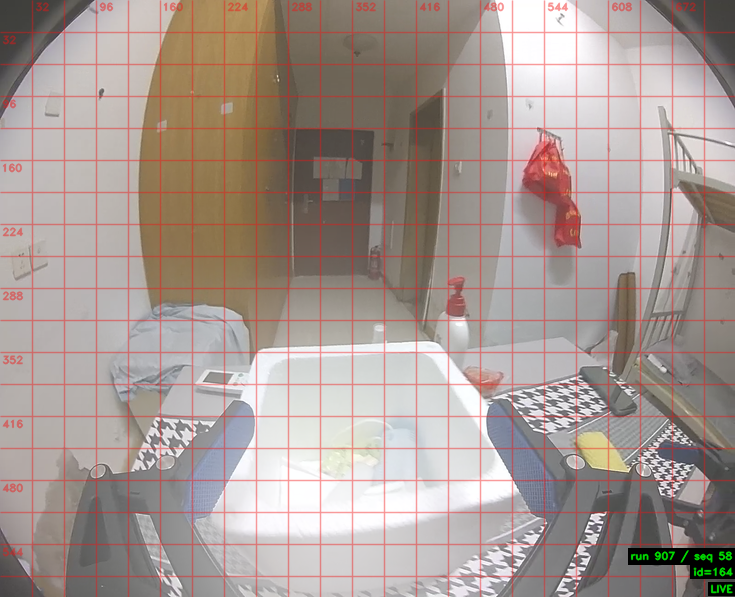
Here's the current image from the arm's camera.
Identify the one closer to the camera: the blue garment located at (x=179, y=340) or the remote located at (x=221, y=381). The remote
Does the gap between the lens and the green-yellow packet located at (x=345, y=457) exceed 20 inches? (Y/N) N
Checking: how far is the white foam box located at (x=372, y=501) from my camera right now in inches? Approx. 4.6 inches
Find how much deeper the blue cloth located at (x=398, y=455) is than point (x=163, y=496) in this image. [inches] Approx. 7.9 inches
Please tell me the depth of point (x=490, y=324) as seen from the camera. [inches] Approx. 58.7 inches
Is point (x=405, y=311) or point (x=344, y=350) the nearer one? Point (x=344, y=350)
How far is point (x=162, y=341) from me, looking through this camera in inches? Approx. 38.4 inches
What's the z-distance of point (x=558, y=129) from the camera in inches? Approx. 42.4 inches
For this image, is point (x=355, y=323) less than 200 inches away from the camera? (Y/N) Y
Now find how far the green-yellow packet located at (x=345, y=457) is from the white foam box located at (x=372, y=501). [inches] Approx. 6.5 inches
